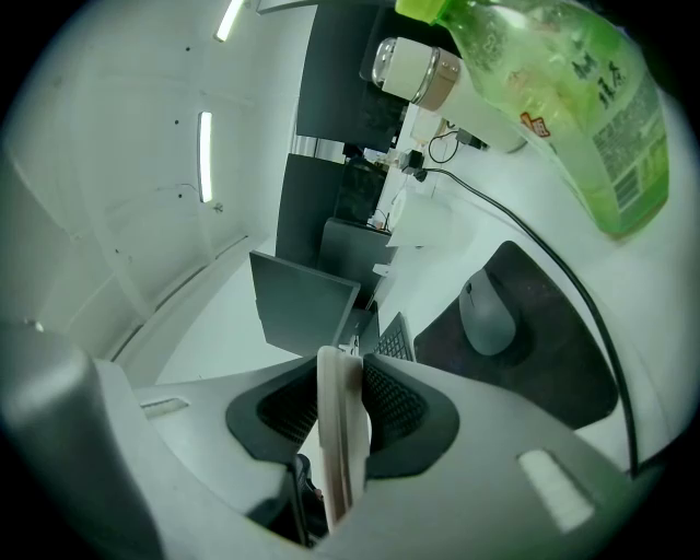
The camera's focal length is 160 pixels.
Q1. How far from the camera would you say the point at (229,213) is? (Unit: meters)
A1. About 2.715 meters

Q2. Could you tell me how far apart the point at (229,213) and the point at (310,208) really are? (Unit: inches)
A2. About 128.3 inches

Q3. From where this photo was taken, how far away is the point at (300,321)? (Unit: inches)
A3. About 21.4 inches

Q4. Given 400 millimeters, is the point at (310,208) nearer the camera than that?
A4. No

